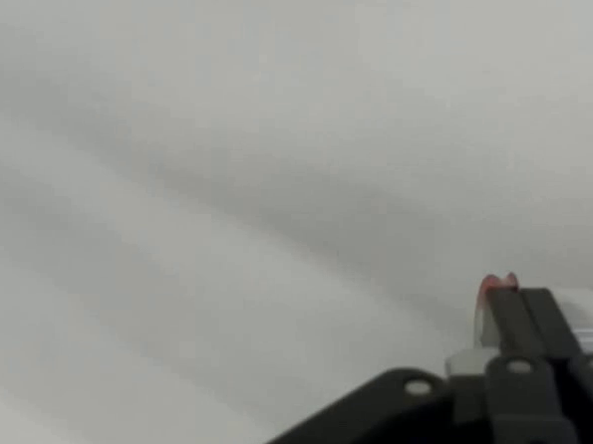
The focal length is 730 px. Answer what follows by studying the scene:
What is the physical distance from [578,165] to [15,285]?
0.291 m

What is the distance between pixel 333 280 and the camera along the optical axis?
291 mm

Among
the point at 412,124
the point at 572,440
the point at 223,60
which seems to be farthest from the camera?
the point at 223,60

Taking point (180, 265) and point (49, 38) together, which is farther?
point (180, 265)

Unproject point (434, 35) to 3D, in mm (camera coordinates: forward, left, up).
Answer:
(225, -43, 58)

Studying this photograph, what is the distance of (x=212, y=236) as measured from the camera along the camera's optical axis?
311 mm

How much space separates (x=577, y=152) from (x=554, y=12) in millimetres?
43

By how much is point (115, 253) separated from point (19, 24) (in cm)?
10.3

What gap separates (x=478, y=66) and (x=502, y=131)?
0.022m

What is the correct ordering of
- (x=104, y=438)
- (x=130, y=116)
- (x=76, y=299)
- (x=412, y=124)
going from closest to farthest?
(x=412, y=124), (x=130, y=116), (x=76, y=299), (x=104, y=438)

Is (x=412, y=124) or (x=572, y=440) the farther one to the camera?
(x=412, y=124)

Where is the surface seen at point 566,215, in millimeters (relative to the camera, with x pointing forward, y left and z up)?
(230, -88, 2)

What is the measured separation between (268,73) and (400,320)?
10.6 cm

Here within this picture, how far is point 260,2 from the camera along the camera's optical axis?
250 mm

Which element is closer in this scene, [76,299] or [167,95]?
[167,95]

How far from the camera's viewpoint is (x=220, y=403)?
362 millimetres

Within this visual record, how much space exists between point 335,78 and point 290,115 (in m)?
0.024

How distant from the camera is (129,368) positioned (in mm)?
383

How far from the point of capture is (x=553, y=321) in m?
0.142

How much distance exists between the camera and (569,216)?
0.753 feet

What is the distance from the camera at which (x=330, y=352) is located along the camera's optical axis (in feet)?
1.018

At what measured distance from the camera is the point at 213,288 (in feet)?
1.069

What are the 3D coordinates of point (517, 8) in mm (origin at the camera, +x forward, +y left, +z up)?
(209, -64, 62)
